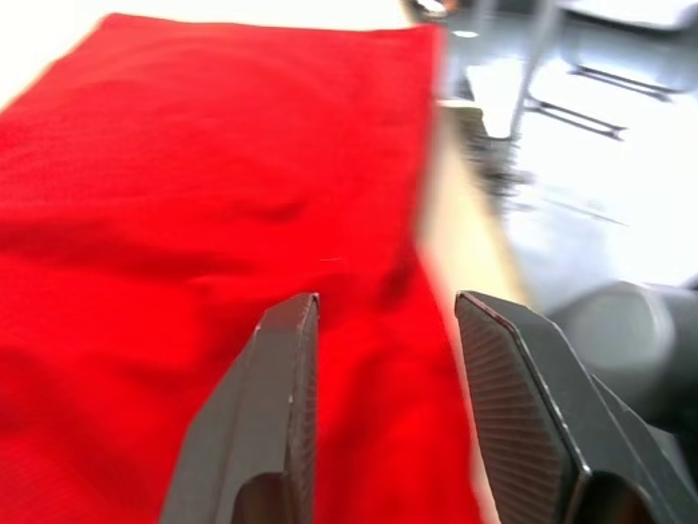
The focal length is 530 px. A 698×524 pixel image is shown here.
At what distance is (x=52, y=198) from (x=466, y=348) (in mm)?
214

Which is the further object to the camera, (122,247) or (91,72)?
(91,72)

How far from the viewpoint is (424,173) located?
262mm

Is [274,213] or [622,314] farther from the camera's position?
[622,314]

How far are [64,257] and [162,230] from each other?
0.040m

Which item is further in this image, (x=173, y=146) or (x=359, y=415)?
(x=173, y=146)

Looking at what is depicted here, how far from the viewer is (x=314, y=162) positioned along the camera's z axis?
263 mm

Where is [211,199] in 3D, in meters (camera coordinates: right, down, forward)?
(-0.062, -0.028, 0.235)

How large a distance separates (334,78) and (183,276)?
0.187 metres

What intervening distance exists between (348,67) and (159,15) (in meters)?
0.204

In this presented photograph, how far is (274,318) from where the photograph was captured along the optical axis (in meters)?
0.082

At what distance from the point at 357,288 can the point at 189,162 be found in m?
0.119

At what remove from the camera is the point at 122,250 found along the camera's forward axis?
0.695ft

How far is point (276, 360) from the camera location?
71 mm

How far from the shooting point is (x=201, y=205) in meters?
0.232

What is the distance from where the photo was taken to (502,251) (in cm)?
22.3

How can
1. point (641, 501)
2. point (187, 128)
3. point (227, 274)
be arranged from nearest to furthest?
point (641, 501), point (227, 274), point (187, 128)

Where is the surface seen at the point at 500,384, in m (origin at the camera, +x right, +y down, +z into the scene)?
(0.022, 0.018, 0.078)

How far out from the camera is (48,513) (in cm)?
14.0

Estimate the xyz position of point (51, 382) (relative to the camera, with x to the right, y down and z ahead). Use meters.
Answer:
(-0.097, 0.039, 0.166)

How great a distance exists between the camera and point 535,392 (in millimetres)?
67

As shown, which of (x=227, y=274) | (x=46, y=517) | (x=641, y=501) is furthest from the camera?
(x=227, y=274)
